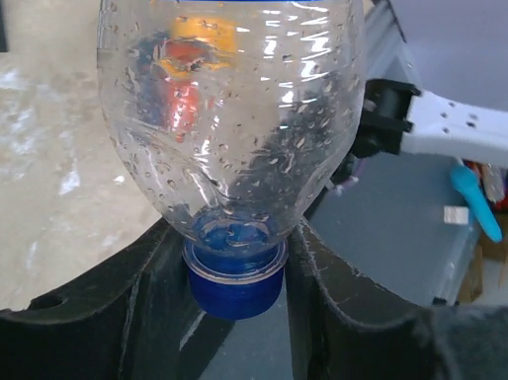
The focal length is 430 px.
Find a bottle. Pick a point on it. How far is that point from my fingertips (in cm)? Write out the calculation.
Where the fingertips would meet: pixel (236, 216), depth ≈ 14.8 cm
Bottle: pixel (230, 17), depth ≈ 7.3 cm
Forward = object depth − fingertip depth = 7.3 − 14.8 = -7.5 cm
Right of the fingertips ≈ 0.3 cm
Down from the fingertips ≈ -4.6 cm
Total distance = √(forward² + right² + down²) = √((-7.5)² + 0.3² + (-4.6)²) = 8.8 cm
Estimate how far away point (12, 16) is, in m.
0.36
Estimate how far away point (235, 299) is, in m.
0.10
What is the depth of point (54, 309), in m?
0.07
